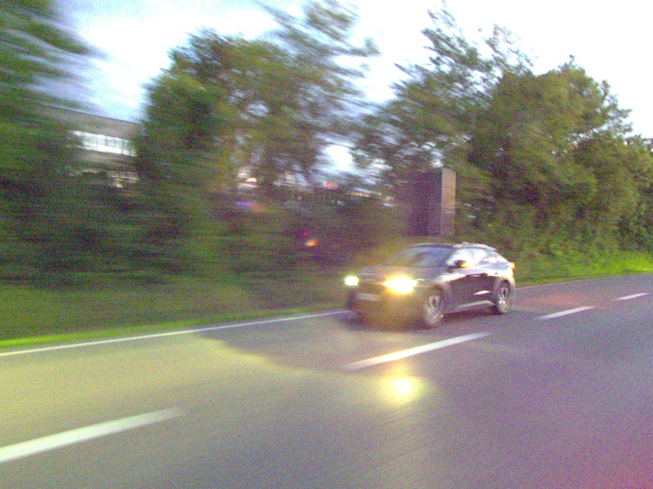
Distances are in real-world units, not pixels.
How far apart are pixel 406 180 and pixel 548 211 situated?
1464 centimetres

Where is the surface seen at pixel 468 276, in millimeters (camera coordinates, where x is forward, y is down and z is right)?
(9529, 641, 2922)

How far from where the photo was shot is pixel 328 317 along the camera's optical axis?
9.86 meters

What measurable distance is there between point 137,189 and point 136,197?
3.40ft

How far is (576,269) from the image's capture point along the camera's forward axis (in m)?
27.7

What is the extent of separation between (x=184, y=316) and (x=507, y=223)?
21.2 metres

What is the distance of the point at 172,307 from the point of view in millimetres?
10792

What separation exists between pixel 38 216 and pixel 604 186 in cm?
3542

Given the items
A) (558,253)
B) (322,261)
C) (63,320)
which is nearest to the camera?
(63,320)

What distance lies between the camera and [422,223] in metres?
18.3

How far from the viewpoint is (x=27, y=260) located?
12350 mm

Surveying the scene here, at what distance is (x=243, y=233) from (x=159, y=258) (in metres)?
3.40

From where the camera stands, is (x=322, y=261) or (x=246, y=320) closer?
(x=246, y=320)

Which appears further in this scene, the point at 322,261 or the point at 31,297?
the point at 322,261

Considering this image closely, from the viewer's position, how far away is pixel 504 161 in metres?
27.7

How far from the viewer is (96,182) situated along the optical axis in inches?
532

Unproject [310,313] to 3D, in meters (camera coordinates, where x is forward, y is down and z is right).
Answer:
(10.53, 1.50, -0.37)

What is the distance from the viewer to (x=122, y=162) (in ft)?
44.7

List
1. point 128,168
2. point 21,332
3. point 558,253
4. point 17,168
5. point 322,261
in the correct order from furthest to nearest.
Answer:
point 558,253
point 322,261
point 128,168
point 17,168
point 21,332

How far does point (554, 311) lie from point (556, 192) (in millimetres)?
20492

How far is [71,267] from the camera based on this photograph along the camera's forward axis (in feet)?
38.0

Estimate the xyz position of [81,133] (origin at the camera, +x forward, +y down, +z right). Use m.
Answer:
(13.94, -3.22, -7.38)

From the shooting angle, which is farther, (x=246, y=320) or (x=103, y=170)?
(x=103, y=170)
